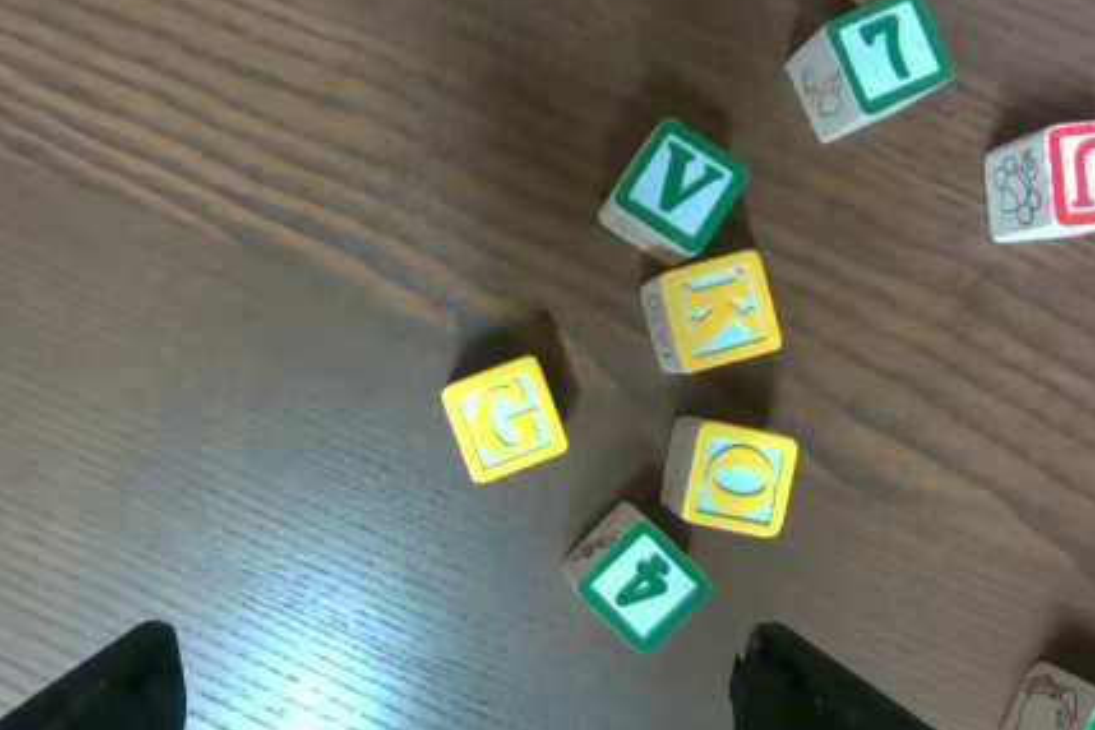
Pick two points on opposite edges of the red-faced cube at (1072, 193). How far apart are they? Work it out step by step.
Real span ≈ 3.1 cm
Edge pixels: (1065, 126), (1077, 233)
Span in pixels = √((1077 - 1065)² + (233 - 126)²) = 108 px
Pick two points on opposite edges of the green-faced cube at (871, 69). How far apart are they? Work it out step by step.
Real span ≈ 3.1 cm
Edge pixels: (847, 16), (891, 114)
Span in pixels = √((891 - 847)² + (114 - 16)²) = 107 px
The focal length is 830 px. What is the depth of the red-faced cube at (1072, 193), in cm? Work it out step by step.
Distance from the camera = focal length × real span / span in pixels = 830 × 3.1 / 108 = 23.8 cm
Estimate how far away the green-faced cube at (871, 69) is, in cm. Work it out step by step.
Distance from the camera = focal length × real span / span in pixels = 830 × 3.1 / 107 = 24.0 cm
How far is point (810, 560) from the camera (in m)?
0.271
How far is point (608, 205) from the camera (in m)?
0.249
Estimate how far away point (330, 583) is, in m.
0.274
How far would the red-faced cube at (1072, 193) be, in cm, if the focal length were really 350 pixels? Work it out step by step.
Distance from the camera = focal length × real span / span in pixels = 350 × 3.1 / 108 = 10.0 cm
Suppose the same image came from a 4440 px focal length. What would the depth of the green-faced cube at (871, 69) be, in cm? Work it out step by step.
Distance from the camera = focal length × real span / span in pixels = 4440 × 3.1 / 107 = 128.6 cm
